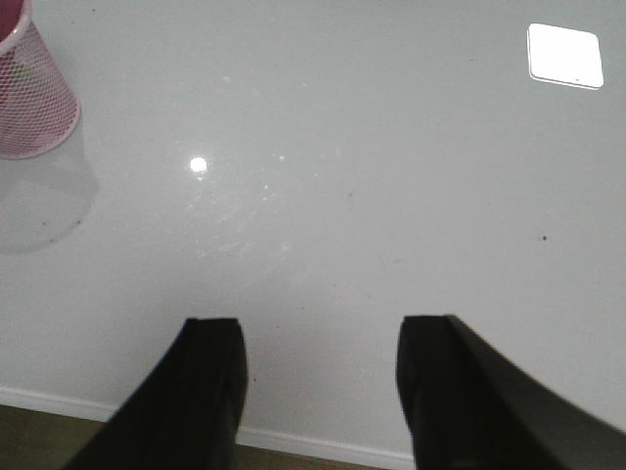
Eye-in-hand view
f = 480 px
How far away from the viewer does the spot at <516, 362> sit? I need it in cm. Format: JSON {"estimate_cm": 33}
How far away from the viewer does the spot at <46, 218> sit? I need it in cm. Format: JSON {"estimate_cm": 35}
How far away from the viewer does the spot at <492, 336> sit? I need it in cm. Format: JSON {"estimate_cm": 33}
How far away from the viewer does the spot at <277, 389> sit? I need it in cm. Format: JSON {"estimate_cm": 31}
How far away from the viewer does the spot at <518, 69> sit? I need it in cm. Format: JSON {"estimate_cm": 45}
How far away from the viewer does the spot at <577, 310> sit? I need it in cm. Format: JSON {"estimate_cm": 35}
